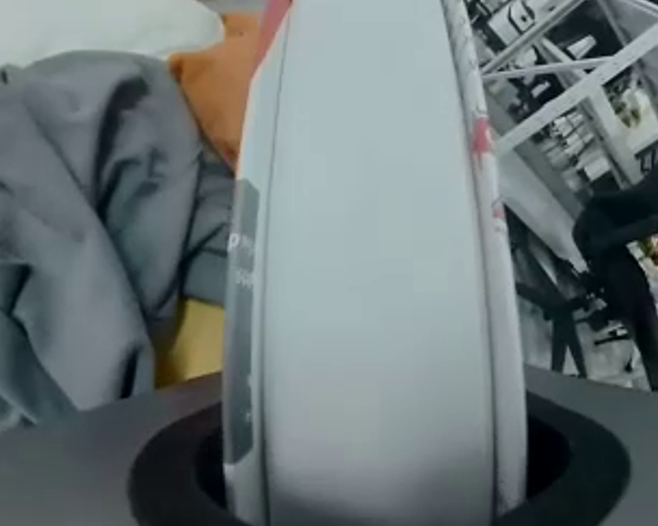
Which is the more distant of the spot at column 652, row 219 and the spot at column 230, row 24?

The spot at column 652, row 219.

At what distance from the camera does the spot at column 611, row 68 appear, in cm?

About 67.3 cm.

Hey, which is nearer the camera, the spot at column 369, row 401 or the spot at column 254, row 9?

The spot at column 369, row 401.

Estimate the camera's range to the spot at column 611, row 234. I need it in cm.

About 79.3 cm.

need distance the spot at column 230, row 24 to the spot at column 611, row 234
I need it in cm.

About 114.8 cm.

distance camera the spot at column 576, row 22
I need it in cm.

About 115.1 cm.

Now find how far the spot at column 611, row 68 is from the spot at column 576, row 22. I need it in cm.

About 95.3 cm.

